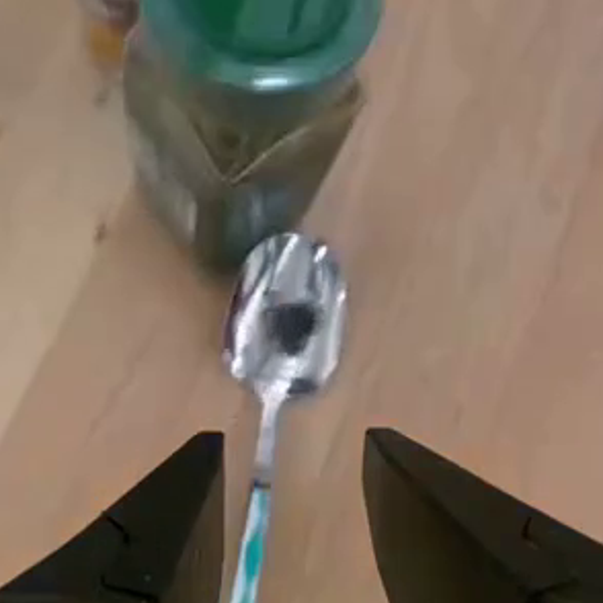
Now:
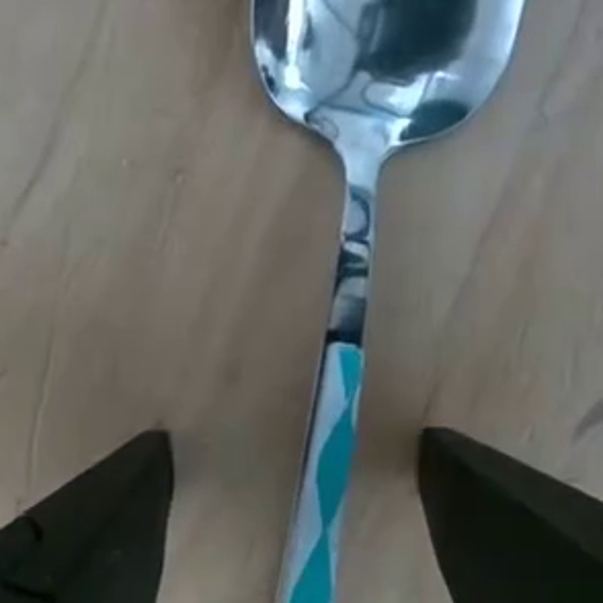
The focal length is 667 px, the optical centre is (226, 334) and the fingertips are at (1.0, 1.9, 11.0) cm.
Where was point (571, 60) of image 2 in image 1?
[367, 368]
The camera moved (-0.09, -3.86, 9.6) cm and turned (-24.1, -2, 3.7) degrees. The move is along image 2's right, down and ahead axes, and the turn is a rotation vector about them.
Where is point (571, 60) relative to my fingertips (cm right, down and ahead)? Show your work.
Same point in image 1: (367, 368)
Lens distortion: small
Corrected for the turn = (367, 368) rotated by (24.1, 2, -3.7) degrees = (396, 63)
Shift in x = 396 - 571 = -175 px
Pixels from centre = 396 - 226 = 170 px
Depth = (focal length * move right - pixels from centre * move ahead) / shift = (667 * (-0.09) - 170 * 9.6) / (-175) = (-60.03 - 1632) / (-175) = -1692.03 / (-175) = 9.7 cm
Right of the camera = (x - centre x) * depth / focal length = (571 - 226) * 9.7 / 667 = 5.0 cm
Down from the camera = (y - centre y) * depth / focal length = (60 - 334) * 9.7 / 667 = -4.0 cm
From the fingertips = (right, down, depth) - fingertips = (5.0, -4.0, 9.7) - (1.0, 1.9, 11.0) = (4.0, -5.9, -1.3) cm
Would the fingertips close on that exact spot? no
